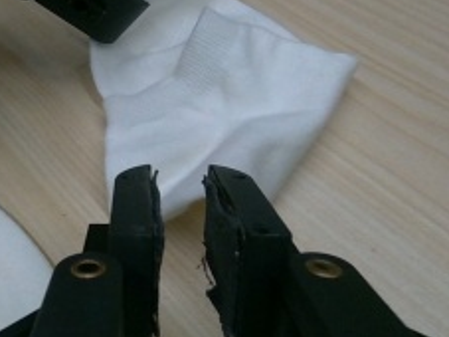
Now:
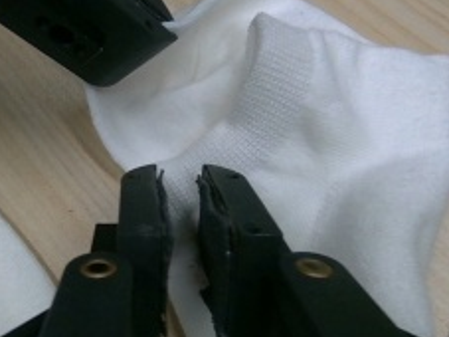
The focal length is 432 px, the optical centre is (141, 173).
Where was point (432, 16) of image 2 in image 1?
[349, 52]
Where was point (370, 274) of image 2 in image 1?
hidden
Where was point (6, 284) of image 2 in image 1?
[16, 266]
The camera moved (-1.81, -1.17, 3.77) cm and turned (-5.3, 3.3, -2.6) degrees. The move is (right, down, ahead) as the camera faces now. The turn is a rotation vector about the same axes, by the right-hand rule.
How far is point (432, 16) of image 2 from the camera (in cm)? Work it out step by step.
In image 1: (349, 52)
Lens distortion: small
With the camera's turn undone = (349, 52) rotated by (5.3, -3.3, 2.6) degrees = (331, 21)
Parallax in x = 331 - 432 = -101 px
Pixels from centre = 331 - 141 = 190 px
Depth = (focal length · move right - pixels from centre · move ahead) / parallax = (432 · (-1.81) - 190 · 3.77) / (-101) = (-781.92 - 716.3) / (-101) = -1498.22 / (-101) = 14.8 cm
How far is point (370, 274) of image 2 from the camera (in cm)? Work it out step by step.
In image 1: hidden, so can't triangulate
Depth by eye ≈ 8.4 cm
